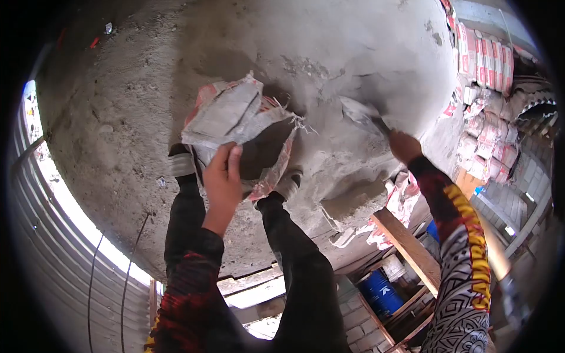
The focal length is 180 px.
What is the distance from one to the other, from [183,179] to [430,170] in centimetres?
77.8

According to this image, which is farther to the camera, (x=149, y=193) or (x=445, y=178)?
(x=149, y=193)

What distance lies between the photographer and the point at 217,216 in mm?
299

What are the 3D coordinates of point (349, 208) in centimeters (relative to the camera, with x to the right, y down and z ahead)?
(33.9, 16.4, 86.5)

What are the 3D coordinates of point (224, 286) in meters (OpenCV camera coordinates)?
(-0.461, 0.852, 1.172)

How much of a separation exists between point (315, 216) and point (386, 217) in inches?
16.92

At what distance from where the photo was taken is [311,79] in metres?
0.493

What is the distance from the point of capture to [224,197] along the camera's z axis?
0.293m

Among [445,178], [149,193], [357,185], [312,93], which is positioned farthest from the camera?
[357,185]

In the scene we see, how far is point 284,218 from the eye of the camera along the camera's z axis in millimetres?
717

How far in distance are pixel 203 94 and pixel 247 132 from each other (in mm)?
302

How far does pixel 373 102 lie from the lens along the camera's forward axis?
0.546 meters

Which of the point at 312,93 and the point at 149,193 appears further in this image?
the point at 149,193

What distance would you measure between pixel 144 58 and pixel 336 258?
6.101 ft

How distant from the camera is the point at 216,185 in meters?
0.288

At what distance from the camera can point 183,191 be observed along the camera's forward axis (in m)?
0.605

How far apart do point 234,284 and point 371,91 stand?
1.499 meters

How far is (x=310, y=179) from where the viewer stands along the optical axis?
2.935 feet

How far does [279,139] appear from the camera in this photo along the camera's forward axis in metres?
0.623

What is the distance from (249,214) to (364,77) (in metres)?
0.796

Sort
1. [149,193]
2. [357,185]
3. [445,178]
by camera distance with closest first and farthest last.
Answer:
[445,178]
[149,193]
[357,185]

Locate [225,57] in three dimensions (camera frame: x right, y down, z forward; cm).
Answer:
(-18.7, -38.2, 46.9)

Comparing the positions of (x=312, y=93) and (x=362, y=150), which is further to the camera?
(x=362, y=150)
